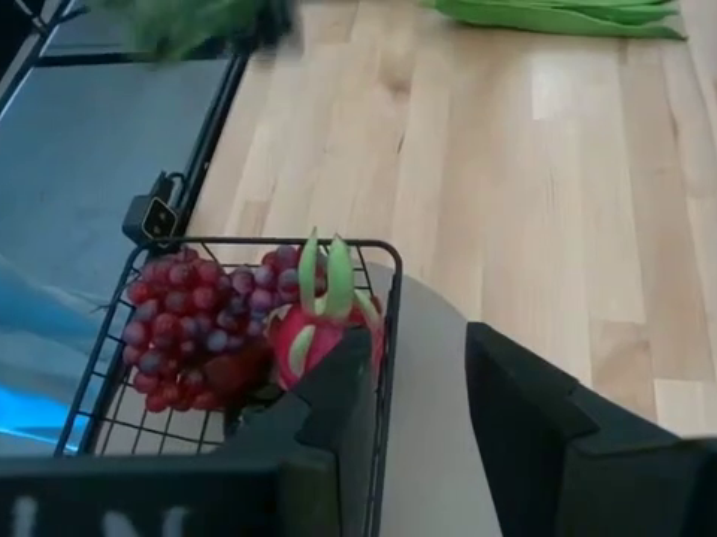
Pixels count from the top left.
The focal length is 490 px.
(1) What's the z-distance of point (42, 100) from the camera? Answer in a sentence.
Solution: The depth of point (42, 100) is 2.103 metres.
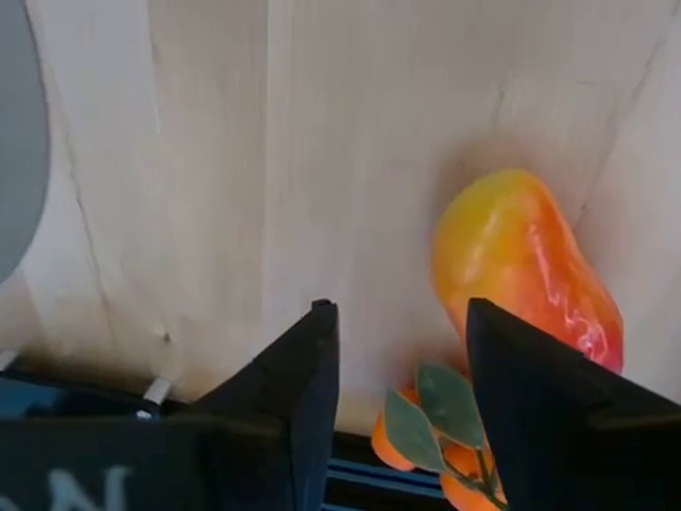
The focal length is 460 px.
(2) What's the z-distance of point (488, 327) from the camera? Answer in a sentence.
Solution: The depth of point (488, 327) is 0.093 metres.
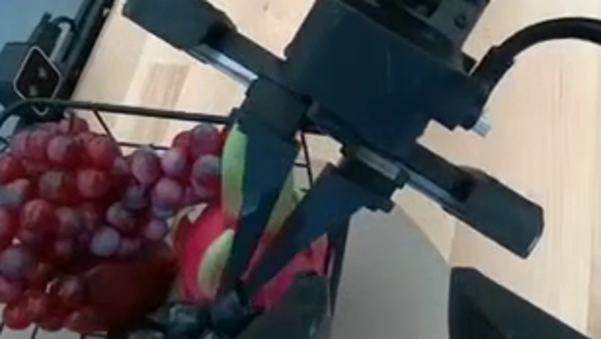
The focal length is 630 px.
(3) What's the z-distance of point (383, 49) from the camera? Answer in a sentence.
Solution: The depth of point (383, 49) is 0.199 metres.
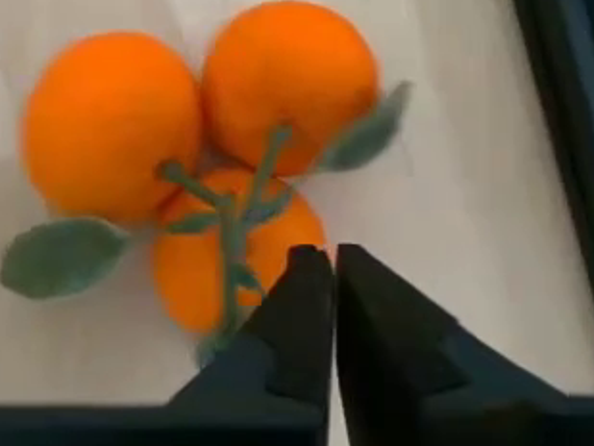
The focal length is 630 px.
(4) What's the z-distance of point (231, 320) from the camera? Answer in a sentence.
Solution: The depth of point (231, 320) is 0.145 metres.
